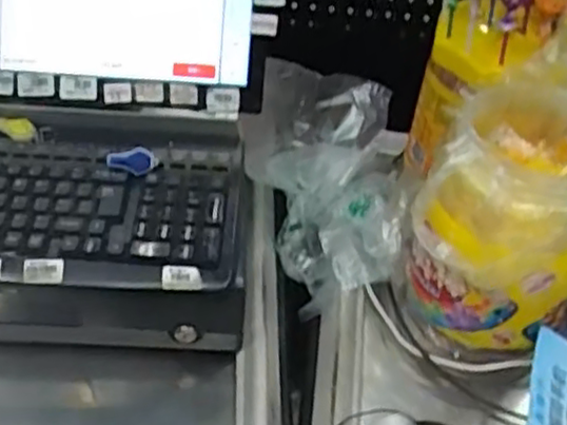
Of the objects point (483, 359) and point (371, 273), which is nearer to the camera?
point (483, 359)

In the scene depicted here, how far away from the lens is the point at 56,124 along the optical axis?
67.8cm

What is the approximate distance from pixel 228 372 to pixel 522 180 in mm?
305

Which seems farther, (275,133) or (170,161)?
(275,133)

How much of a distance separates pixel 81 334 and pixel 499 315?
0.361 m

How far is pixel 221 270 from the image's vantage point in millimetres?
599

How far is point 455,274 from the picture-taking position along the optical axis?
0.602m

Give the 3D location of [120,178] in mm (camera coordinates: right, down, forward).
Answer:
(-142, -30, 638)

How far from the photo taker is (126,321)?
0.640 meters

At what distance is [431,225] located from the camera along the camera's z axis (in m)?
0.590

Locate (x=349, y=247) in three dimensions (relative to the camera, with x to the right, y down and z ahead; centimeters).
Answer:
(6.5, 3.5, 74.5)

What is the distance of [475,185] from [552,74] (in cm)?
13.5

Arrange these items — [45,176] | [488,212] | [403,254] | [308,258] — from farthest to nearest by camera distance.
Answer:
1. [308,258]
2. [403,254]
3. [45,176]
4. [488,212]

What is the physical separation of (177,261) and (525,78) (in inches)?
12.54

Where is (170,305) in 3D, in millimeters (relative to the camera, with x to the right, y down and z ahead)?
(-95, 78, 613)

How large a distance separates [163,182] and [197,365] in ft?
0.571

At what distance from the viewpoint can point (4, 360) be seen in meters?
0.673

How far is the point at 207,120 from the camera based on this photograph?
659 millimetres

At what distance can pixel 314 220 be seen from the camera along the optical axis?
0.787 meters

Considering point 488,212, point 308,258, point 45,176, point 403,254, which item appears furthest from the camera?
point 308,258

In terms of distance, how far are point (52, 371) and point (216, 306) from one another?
0.616 ft

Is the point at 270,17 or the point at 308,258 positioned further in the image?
the point at 308,258

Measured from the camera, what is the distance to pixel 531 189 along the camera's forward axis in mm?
549
